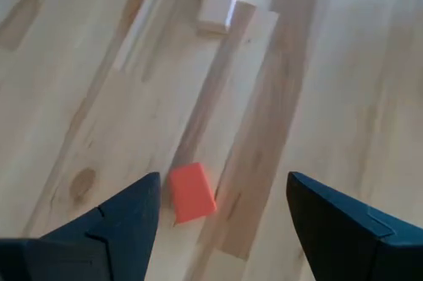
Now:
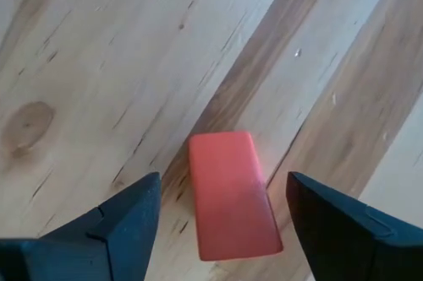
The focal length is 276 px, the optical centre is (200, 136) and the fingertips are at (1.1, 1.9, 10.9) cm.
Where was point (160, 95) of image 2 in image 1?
[149, 152]
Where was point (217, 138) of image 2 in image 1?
[182, 169]
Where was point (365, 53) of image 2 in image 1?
[254, 112]
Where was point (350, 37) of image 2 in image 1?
[244, 105]
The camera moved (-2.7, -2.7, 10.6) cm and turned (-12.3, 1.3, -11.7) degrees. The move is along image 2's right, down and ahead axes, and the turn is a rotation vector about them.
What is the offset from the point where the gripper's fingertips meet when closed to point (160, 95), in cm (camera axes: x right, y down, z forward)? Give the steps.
In image 1: (149, 152)
Lens distortion: small
With the camera's turn undone = (149, 152) rotated by (12.3, -1.3, 11.7) degrees = (146, 81)
Parallax in x = 146 - 160 = -14 px
Pixels from centre = 146 - 200 = -54 px
Depth = (focal length * move right - pixels from centre * move ahead) / parallax = (276 * (-2.7) - (-54) * 10.6) / (-14) = (-745.2 - (-572.4)) / (-14) = -172.8 / (-14) = 12.3 cm
Right of the camera = (x - centre x) * depth / focal length = (160 - 200) * 12.3 / 276 = -1.8 cm
Down from the camera = (y - centre y) * depth / focal length = (95 - 136) * 12.3 / 276 = -1.8 cm
From the fingertips = (right, down, depth) - fingertips = (-1.8, -1.8, 12.3) - (1.1, 1.9, 10.9) = (-2.9, -3.7, 1.4) cm
Between the fingers? no
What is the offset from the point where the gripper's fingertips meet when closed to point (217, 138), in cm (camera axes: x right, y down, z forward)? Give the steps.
In image 1: (182, 169)
Lens distortion: small
With the camera's turn undone = (182, 169) rotated by (12.3, -1.3, 11.7) degrees = (175, 105)
Parallax in x = 175 - 217 = -42 px
Pixels from centre = 175 - 200 = -25 px
Depth = (focal length * move right - pixels from centre * move ahead) / parallax = (276 * (-2.7) - (-25) * 10.6) / (-42) = (-745.2 - (-265)) / (-42) = -480.2 / (-42) = 11.4 cm
Right of the camera = (x - centre x) * depth / focal length = (217 - 200) * 11.4 / 276 = 0.7 cm
Down from the camera = (y - centre y) * depth / focal length = (138 - 136) * 11.4 / 276 = 0.1 cm
From the fingertips = (right, down, depth) - fingertips = (0.7, 0.1, 11.4) - (1.1, 1.9, 10.9) = (-0.4, -1.8, 0.5) cm
Between the fingers? maybe
